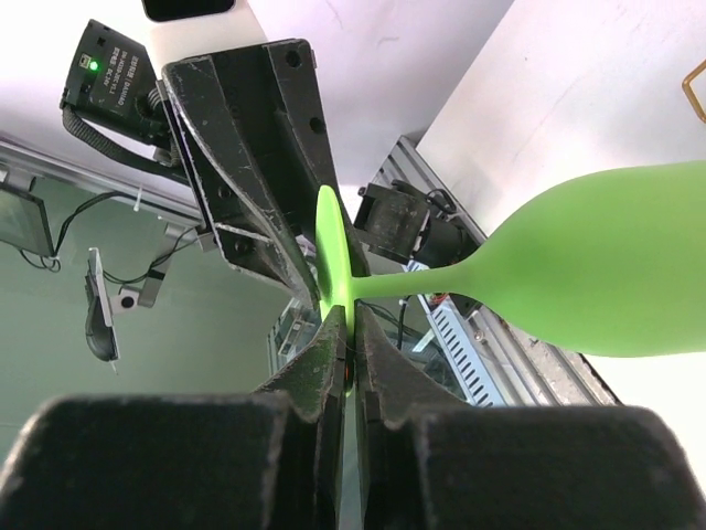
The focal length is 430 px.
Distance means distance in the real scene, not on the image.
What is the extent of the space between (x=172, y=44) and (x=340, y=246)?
12.9 cm

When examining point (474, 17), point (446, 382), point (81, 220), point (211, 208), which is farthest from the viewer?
point (81, 220)

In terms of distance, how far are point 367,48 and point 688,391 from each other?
2.032ft

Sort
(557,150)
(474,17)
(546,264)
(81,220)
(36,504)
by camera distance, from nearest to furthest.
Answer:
(36,504)
(546,264)
(557,150)
(474,17)
(81,220)

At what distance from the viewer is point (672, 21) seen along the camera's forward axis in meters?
0.407

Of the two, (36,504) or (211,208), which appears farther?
(211,208)

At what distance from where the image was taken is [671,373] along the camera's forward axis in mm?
322

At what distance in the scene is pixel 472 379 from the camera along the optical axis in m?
0.478

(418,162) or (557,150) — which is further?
(418,162)

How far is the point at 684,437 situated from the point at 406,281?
0.285m

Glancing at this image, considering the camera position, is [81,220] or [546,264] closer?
[546,264]

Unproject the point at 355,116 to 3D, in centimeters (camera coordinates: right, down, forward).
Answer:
(-0.2, -25.9, 75.1)

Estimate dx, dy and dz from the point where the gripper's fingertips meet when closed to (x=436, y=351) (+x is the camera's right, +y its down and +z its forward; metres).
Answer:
(0.103, 0.093, 0.398)

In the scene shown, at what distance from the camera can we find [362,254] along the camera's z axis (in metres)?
0.184

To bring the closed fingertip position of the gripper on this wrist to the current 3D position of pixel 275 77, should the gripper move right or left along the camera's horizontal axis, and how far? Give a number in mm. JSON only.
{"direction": "left", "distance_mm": 35}

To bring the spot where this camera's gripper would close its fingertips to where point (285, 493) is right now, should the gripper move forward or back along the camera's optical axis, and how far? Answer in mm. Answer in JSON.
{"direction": "back", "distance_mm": 117}

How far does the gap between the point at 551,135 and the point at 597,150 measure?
0.069m

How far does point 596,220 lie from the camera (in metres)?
0.147

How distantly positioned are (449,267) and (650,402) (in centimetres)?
27.1

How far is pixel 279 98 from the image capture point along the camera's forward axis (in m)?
0.199

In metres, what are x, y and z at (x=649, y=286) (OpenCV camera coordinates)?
(0.095, 0.007, 0.139)

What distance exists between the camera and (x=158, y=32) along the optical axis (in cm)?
18.9

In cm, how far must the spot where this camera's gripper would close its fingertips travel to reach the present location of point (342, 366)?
5.7

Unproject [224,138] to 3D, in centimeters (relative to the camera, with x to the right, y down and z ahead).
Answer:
(-5.7, -5.5, 18.6)

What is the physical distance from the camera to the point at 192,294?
3.364 feet

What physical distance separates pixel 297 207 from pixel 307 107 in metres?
0.047

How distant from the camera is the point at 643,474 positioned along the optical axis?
30 millimetres
